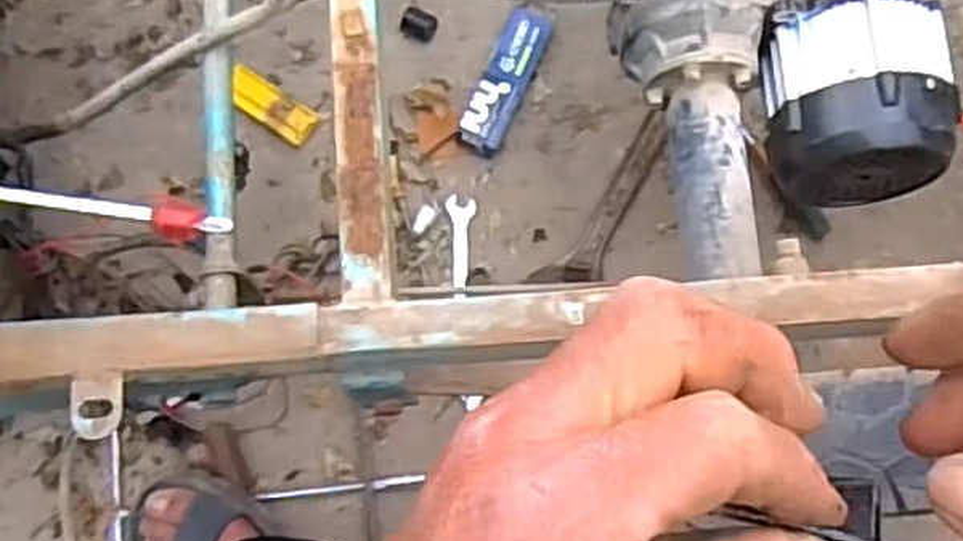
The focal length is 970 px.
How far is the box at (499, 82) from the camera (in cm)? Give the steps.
Edge pixels: (538, 9), (472, 151)
Physical size ≈ 15.8 cm
Size in the image = √((538 - 472)² + (151 - 9)²) = 157 px
Depth = focal length · physical size / size in the image = 970 · 15.8 / 157 = 97.6 cm
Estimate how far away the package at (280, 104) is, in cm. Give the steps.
Edge pixels: (232, 73), (316, 129)
Physical size ≈ 10.3 cm
Size in the image = √((316 - 232)² + (129 - 73)²) = 101 px
Depth = focal length · physical size / size in the image = 970 · 10.3 / 101 = 98.9 cm
